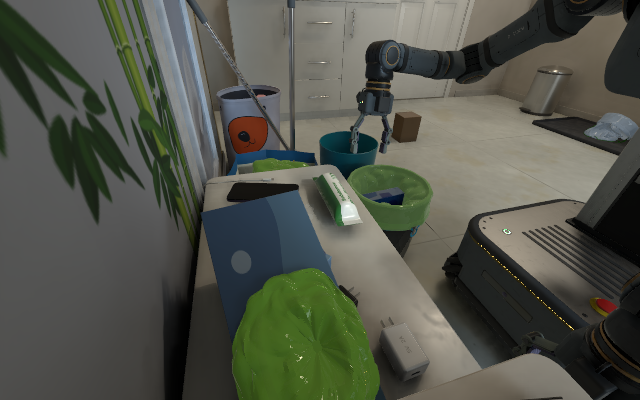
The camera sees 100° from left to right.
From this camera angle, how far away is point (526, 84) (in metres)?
2.726

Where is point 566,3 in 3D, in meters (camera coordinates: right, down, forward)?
(0.491, -0.391, 0.537)

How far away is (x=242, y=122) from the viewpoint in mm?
1205

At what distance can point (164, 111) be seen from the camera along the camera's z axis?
46.6 cm

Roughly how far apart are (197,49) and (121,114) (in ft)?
3.209

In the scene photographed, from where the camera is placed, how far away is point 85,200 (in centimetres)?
20.9

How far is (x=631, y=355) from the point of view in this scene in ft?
0.815

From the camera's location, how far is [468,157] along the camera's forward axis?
1659 millimetres

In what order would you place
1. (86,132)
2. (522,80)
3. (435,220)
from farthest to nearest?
(522,80)
(435,220)
(86,132)

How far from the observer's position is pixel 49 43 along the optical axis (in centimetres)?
19.4

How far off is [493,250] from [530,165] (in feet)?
4.205

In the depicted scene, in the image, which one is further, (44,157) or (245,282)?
(245,282)

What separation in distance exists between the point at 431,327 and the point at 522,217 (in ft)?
1.906

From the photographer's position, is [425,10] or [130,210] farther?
[425,10]

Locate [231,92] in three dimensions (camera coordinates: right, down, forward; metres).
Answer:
(-0.442, -0.537, 1.348)

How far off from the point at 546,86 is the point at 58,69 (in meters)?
3.088

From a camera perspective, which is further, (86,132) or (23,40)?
(86,132)

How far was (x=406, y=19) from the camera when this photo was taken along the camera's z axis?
93.31 inches

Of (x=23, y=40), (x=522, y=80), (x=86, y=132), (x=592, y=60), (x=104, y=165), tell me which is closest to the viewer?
(x=23, y=40)

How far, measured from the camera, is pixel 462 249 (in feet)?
2.500

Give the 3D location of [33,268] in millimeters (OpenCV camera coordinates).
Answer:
(-162, 39, 153)

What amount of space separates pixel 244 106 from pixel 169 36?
653mm

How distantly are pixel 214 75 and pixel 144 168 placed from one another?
217.5 cm
